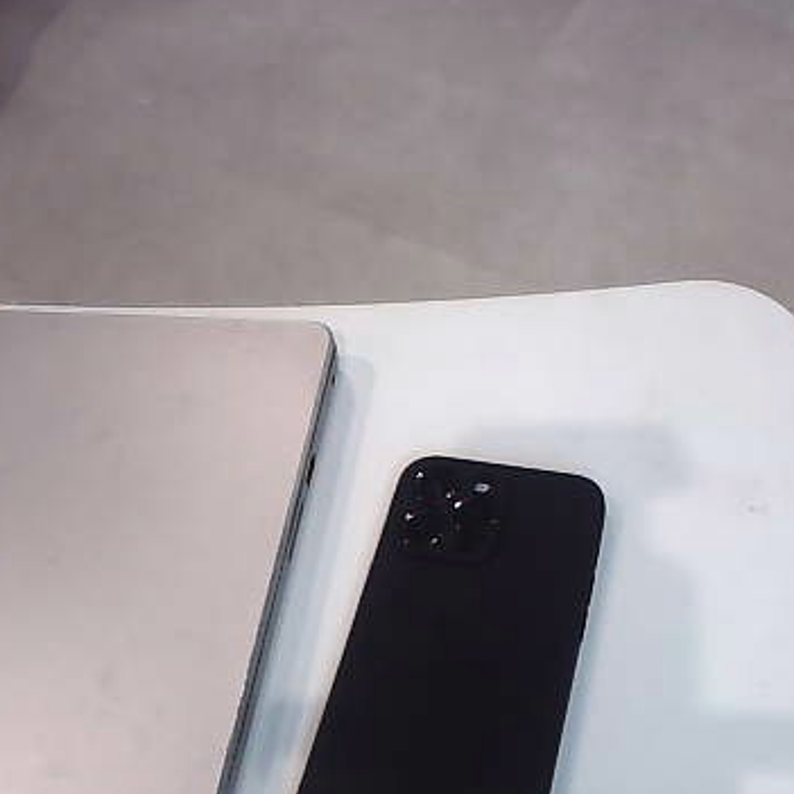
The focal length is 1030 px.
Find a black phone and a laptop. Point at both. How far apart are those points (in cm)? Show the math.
Black phone: pixel (424, 792), depth: about 32.9 cm
Laptop: pixel (32, 512), depth: about 38.7 cm
Offset across the image: about 17.6 cm
Depth offset = 38.7 - 32.9 = 5.8 cm
Distance = sqrt(offset across the image^2 + depth offset^2) = sqrt(17.6^2 + 5.8^2) = 18.5 cm
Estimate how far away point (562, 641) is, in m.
0.35
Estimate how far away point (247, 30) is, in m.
1.69
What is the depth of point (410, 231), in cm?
142.8
